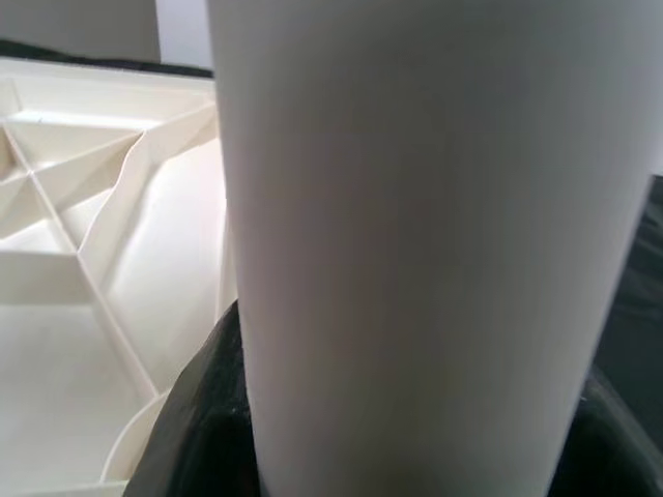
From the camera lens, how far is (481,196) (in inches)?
1.80

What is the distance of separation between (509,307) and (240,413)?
3.9 cm

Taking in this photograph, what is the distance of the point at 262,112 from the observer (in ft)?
0.16

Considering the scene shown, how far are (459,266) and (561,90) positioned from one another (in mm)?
21

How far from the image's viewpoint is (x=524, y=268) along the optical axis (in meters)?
0.05

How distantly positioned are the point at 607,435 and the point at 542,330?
0.85 inches

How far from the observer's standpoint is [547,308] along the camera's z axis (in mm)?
52

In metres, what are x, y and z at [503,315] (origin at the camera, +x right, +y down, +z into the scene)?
(0.021, 0.009, 0.051)

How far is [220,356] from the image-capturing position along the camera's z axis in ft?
0.21

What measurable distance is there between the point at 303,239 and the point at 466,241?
0.062ft

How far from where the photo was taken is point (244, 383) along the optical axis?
2.42 inches

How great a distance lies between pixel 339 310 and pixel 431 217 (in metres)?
0.02

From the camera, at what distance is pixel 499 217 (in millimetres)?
47

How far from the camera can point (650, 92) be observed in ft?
0.15

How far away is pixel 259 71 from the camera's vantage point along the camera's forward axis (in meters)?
0.05

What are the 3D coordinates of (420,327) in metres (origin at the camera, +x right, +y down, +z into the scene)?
(0.011, 0.010, 0.051)

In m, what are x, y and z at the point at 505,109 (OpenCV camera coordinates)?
(0.018, -0.014, 0.043)
